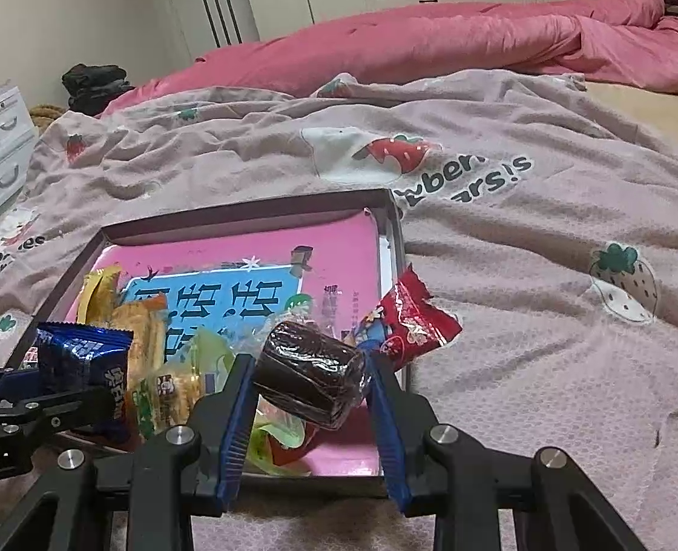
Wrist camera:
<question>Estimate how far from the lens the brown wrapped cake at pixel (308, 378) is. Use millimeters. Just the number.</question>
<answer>113</answer>
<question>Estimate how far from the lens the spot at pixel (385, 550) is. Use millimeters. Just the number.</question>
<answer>127</answer>
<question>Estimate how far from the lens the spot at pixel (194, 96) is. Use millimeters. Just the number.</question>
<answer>581</answer>
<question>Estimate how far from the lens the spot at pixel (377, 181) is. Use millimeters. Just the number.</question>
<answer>353</answer>
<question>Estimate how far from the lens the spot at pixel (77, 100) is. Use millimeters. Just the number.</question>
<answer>1556</answer>
